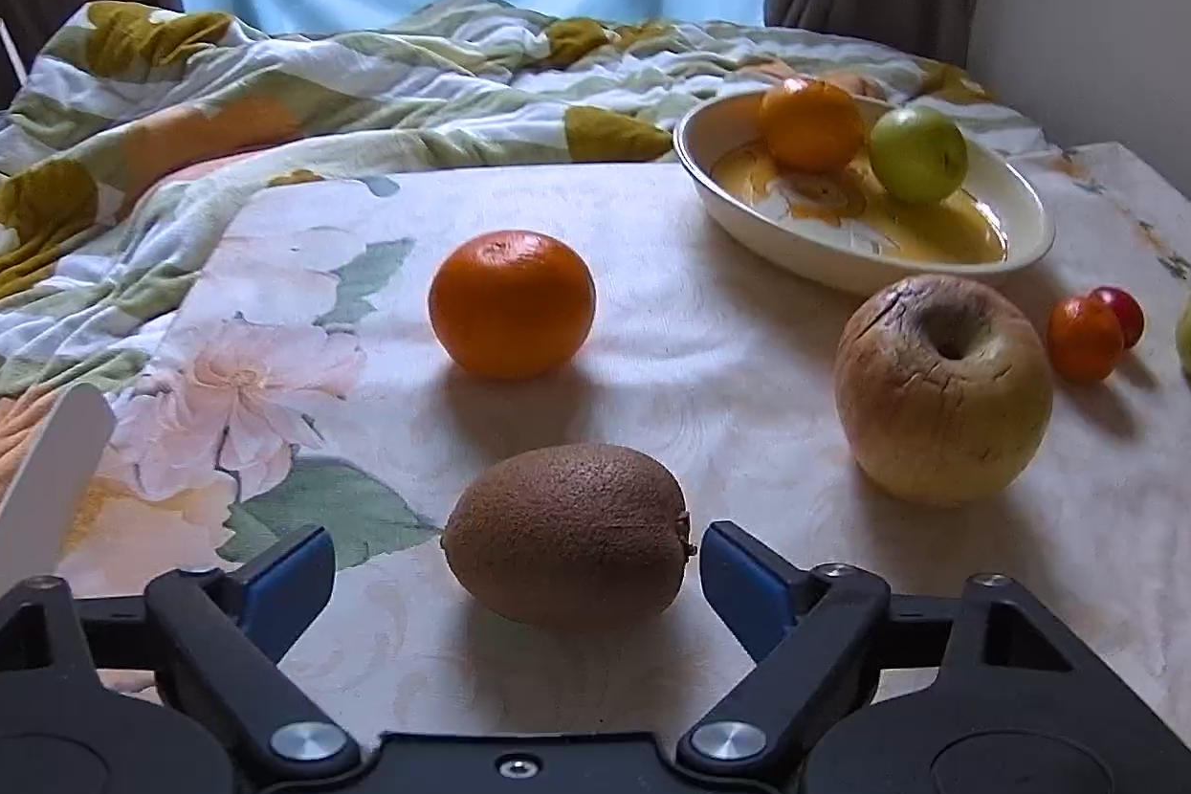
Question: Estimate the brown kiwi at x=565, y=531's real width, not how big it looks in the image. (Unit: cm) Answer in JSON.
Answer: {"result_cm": 6}

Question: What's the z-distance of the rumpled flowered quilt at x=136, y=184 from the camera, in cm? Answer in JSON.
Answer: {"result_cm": 78}

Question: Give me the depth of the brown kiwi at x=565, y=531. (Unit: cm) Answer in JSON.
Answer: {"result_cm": 16}

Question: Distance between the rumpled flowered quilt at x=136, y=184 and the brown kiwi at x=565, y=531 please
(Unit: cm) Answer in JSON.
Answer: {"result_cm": 84}

